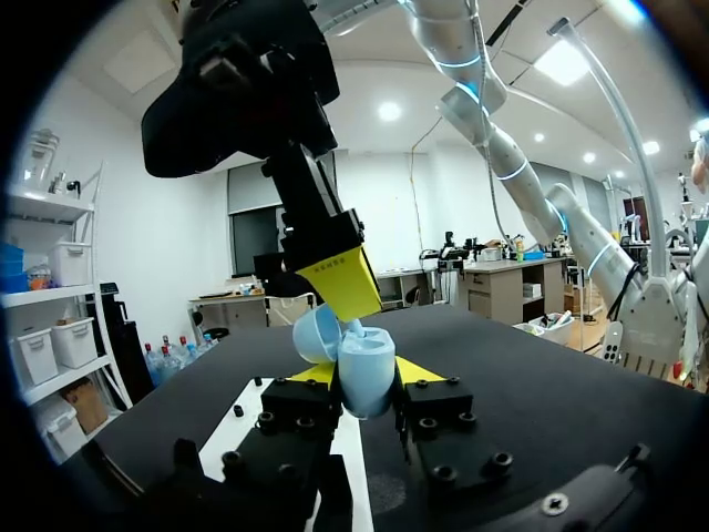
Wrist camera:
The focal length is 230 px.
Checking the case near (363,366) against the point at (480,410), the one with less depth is the case near (363,366).
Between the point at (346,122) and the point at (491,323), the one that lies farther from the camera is the point at (346,122).
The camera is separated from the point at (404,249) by 2.7 m.
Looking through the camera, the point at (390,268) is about 2.7 m away.
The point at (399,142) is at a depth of 2.7 m.
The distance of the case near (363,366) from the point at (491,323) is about 0.5 m.
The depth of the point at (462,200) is 2.7 m.
